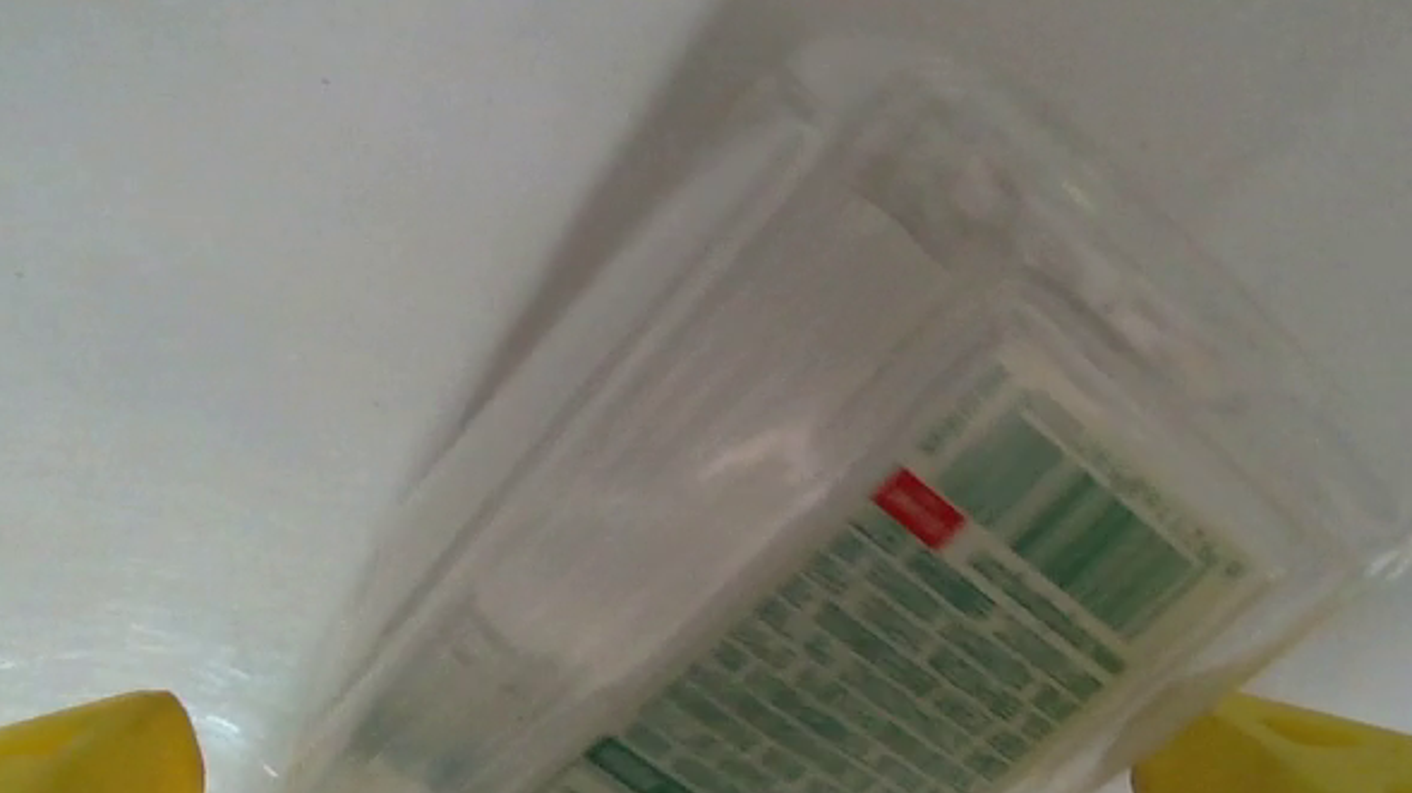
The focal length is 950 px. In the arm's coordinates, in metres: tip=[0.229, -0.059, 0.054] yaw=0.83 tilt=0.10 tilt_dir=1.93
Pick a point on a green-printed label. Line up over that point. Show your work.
Green-printed label: pixel (840, 609)
Going straight down, the gripper lands at: (664, 739)
Offset right in the image: about 0.014 m
Offset up in the image: about 0.022 m
Image right, in the arm's axes = (cos(yaw), sin(yaw)) = (cos(0.83), sin(0.83)) = (0.675, 0.738)
Image up, in the arm's axes = (-sin(yaw), cos(yaw)) = (-0.738, 0.675)
Move = offset right * image right + offset up * image up = 0.014 * (0.675, 0.738) + 0.022 * (-0.738, 0.675) = (-0.007, 0.025) m
Target = tip + move = (0.229, -0.059) + (-0.007, 0.025) = (0.222, -0.034) m
Distance to move = sqrt((-0.007)^2 + 0.025^2) = 0.026 m
Lined up before moving (within 0.02 m)? 0.026 >= 0.02, so no
